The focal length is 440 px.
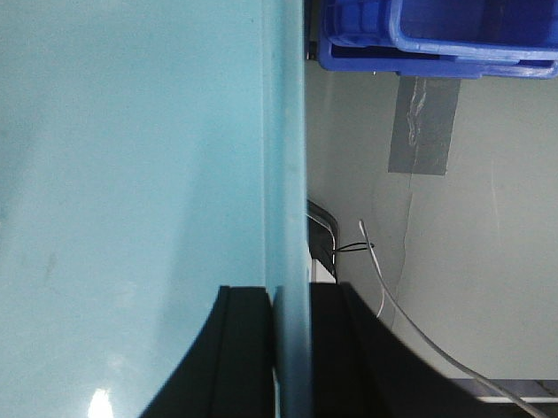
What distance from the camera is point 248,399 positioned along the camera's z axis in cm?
7.6

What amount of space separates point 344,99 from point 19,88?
2.917 feet

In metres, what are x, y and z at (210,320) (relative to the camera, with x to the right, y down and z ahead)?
(-0.016, 0.025, 0.101)

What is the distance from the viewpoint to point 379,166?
3.344 feet

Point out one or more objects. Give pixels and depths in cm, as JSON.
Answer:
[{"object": "sky-blue bin", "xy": [128, 173], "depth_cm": 17.3}]

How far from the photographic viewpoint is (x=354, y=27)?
22.97 inches

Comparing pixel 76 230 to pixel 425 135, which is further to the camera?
pixel 425 135

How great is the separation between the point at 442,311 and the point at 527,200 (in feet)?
1.114

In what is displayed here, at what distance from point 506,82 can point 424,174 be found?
13.31 inches

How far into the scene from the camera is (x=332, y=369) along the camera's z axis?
8.4 cm

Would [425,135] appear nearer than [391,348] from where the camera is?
No

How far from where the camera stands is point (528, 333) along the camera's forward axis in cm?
123.0

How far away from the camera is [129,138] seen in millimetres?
172

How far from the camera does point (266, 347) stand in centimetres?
9.4

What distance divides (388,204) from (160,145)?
905 mm

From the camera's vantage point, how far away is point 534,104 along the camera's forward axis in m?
1.070

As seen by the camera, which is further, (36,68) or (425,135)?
(425,135)

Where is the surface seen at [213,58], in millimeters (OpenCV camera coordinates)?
(-30, -68, 196)
